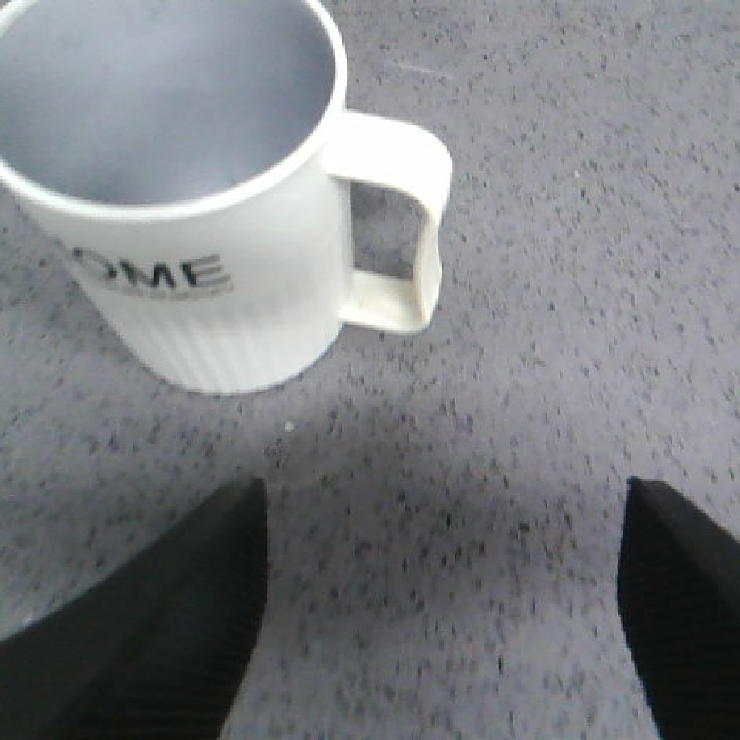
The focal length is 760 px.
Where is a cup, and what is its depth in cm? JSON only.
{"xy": [178, 139], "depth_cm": 23.4}
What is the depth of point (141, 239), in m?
0.159
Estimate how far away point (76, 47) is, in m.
0.192
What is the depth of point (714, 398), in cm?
24.9
